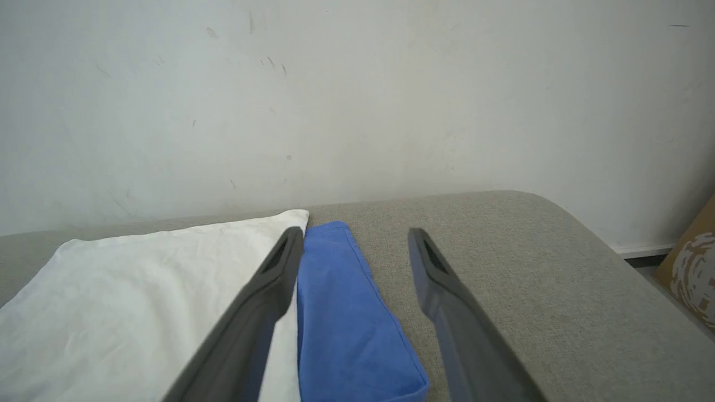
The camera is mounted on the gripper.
Question: What's the depth of the surface at [265, 23] in this frame, in centimeters?
Answer: about 40.6 centimetres

Question: What's the depth of the surface at [575, 105] in this frame, in centimeters?
Answer: about 47.9 centimetres

Question: What's the depth of the surface at [618, 35] in this frame, in centimeters?
Answer: about 41.7 centimetres

